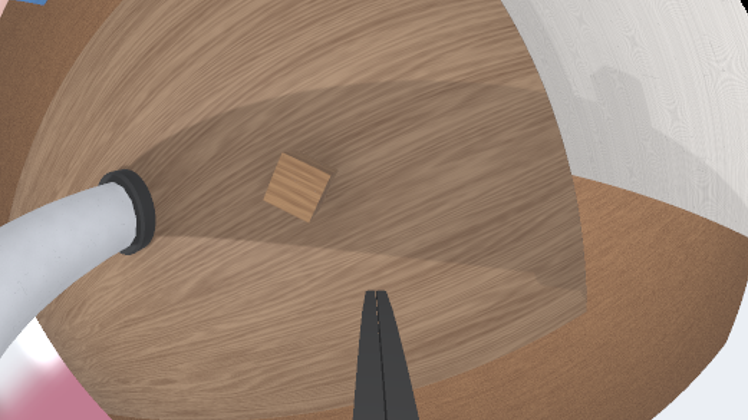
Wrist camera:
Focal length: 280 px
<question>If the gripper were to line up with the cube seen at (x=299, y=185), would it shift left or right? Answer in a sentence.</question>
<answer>The cube seen at (x=299, y=185) is positioned to the gripper's left.</answer>
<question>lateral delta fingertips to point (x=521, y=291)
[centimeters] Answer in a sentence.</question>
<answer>The side offset from the fingertips to point (x=521, y=291) works out to 14.5 centimeters right.</answer>
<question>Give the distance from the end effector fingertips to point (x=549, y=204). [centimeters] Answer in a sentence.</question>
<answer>Point (x=549, y=204) sits 17.3 centimeters from the gripper's fingertips.</answer>
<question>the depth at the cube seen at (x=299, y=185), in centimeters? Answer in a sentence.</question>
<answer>In camera coordinates, the cube seen at (x=299, y=185) has a depth of 17.6 centimeters.</answer>
